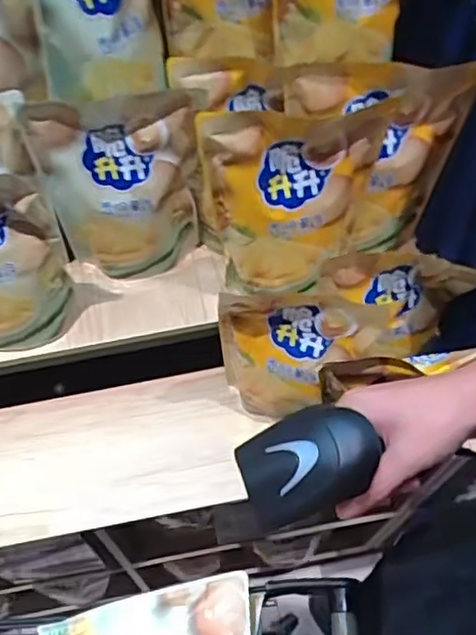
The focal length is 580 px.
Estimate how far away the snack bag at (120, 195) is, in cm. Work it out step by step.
Endpoints: (116, 97), (116, 278)
Physical size ≈ 22.0 cm
Size in the image = 278 - 97 = 181 px
Distance from the camera = focal length × physical size / size in the image = 580 × 22.0 / 181 = 70.5 cm
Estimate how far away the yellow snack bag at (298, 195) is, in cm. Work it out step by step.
Endpoints: (195, 120), (392, 120)
Physical size ≈ 22.7 cm
Size in the image = 392 - 195 = 197 px
Distance from the camera = focal length × physical size / size in the image = 580 × 22.7 / 197 = 66.8 cm
